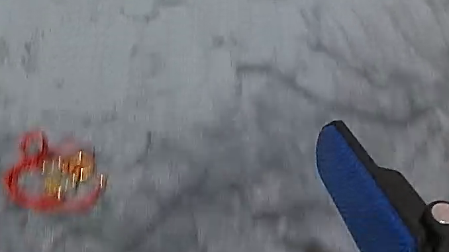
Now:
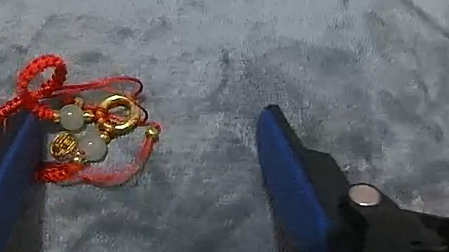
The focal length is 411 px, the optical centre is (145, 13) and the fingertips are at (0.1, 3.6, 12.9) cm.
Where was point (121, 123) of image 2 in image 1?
[83, 173]
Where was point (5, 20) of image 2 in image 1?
[17, 115]
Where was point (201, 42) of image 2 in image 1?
[135, 126]
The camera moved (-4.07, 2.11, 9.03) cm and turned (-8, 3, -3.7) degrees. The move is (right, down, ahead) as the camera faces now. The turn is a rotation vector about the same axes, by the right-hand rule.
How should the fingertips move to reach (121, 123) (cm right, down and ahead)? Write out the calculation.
Match in image 1: (83, 173)
Lens distortion: too large to triangulate
Depth: about 12.1 cm
Right of the camera = (x - centre x) * depth / focal length = (121 - 145) * 12.1 / 411 = -0.7 cm
Down from the camera = (y - centre y) * depth / focal length = (123 - 13) * 12.1 / 411 = 3.2 cm
Offset = (right, down, depth) - fingertips = (-0.7, 3.2, 12.1) - (0.1, 3.6, 12.9) = (-0.8, -0.4, -0.8) cm
Between the fingers? yes
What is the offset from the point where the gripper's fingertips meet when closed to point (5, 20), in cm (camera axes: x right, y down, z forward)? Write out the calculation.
Match in image 1: (17, 115)
Lens distortion: too large to triangulate
Depth: about 14.4 cm
Right of the camera: about -5.1 cm
Down from the camera: about 0.3 cm
Offset = (right, down, depth) - fingertips = (-5.1, 0.3, 14.4) - (0.1, 3.6, 12.9) = (-5.2, -3.3, 1.5) cm
Between the fingers? no
